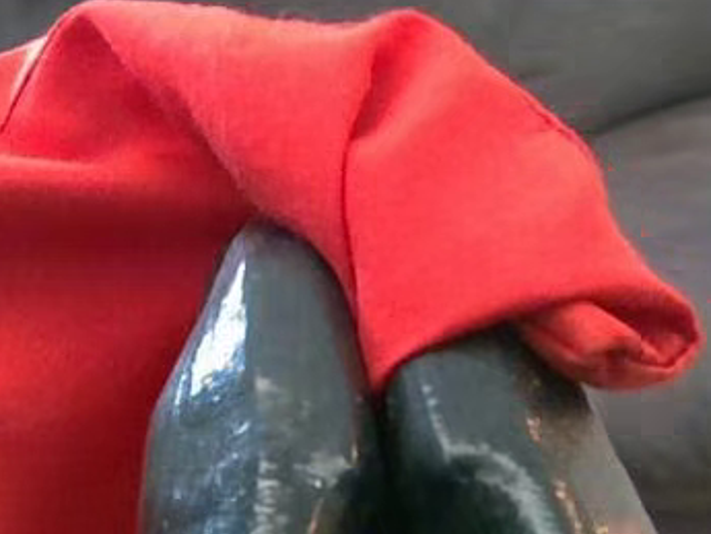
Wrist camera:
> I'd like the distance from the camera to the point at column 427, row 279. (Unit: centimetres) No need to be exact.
6
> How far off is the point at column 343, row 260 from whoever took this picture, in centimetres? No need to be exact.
7
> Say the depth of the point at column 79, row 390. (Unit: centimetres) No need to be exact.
9
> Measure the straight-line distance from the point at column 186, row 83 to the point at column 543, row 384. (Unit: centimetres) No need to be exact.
5
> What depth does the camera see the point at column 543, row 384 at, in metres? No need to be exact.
0.06
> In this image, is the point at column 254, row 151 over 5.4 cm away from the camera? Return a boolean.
True
